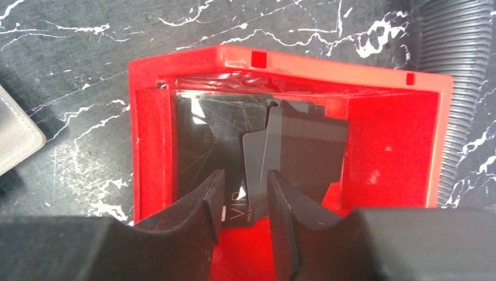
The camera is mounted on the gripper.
Question: Say whether the arm needs to shift left or right to align with the red tray at 292,61.
Answer: Right

Question: Along the gripper's pointing direction, how far is the fingertip plane from the red tray at 292,61 (centimetres)?
Answer: 1.5 centimetres

